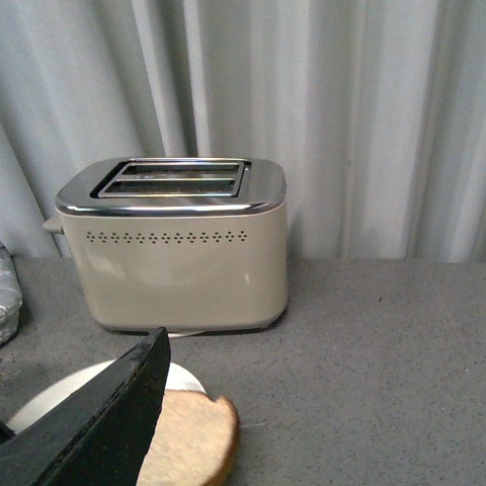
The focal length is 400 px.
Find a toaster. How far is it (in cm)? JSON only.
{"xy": [177, 244], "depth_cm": 42.8}
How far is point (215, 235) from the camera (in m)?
0.426
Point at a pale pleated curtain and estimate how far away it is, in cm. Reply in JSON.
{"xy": [424, 123], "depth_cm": 55.8}
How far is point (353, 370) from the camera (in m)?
0.463
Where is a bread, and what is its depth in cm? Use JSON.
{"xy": [187, 439], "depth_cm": 33.6}
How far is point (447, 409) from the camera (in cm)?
41.6
